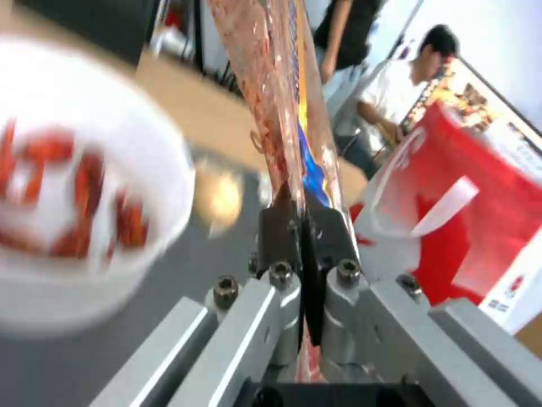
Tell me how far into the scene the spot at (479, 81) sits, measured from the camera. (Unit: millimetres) ~1403mm
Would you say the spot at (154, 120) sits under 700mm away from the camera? yes
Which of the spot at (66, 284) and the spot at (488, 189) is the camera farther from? the spot at (488, 189)
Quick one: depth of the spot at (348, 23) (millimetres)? ~1648mm
